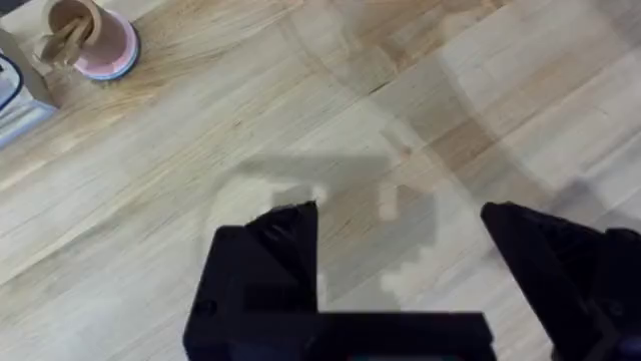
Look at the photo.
Estimate the real-world distance between the point at column 118, row 172 and the point at column 570, row 46. No need to be exact. Write numbers in words.
Five hundred seventy-five millimetres
So how far away from us is the point at column 23, row 239 in this picture? No need to be exact. Write numbers in words.
Four hundred twenty-one millimetres
Compute the norm of the vector from the point at column 417, row 183 to the point at column 134, row 17. No need to be exact. Write numbers in words.
Three hundred ninety-six millimetres
Guess how far the point at column 387, row 104 is from the lens. No need to be exact. Write numbers in words.
Four hundred forty-five millimetres
How far from the camera would you say the point at column 134, row 17 is? No need to be exact. Write numbers in words.
Four hundred forty-one millimetres
